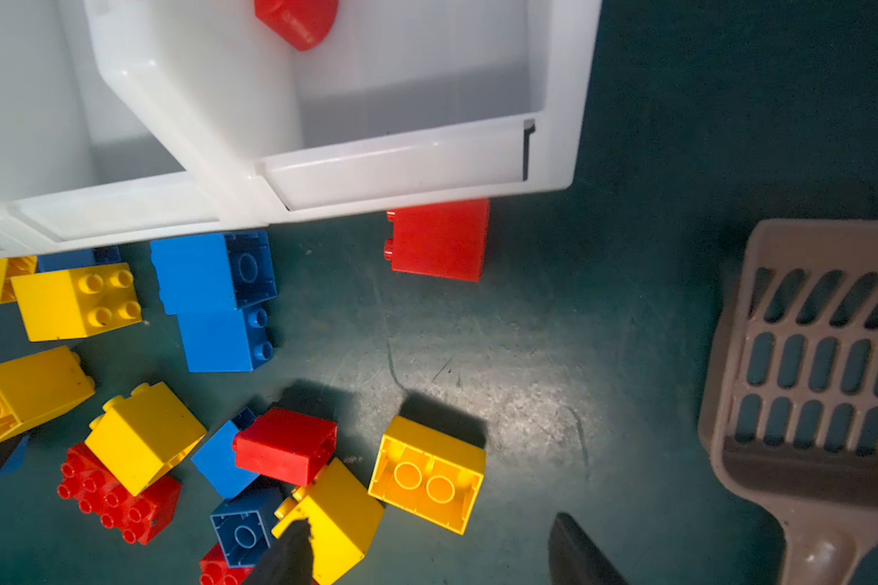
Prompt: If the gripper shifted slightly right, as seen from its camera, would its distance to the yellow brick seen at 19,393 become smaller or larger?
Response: Larger.

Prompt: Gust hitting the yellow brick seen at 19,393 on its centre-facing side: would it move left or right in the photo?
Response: Left.

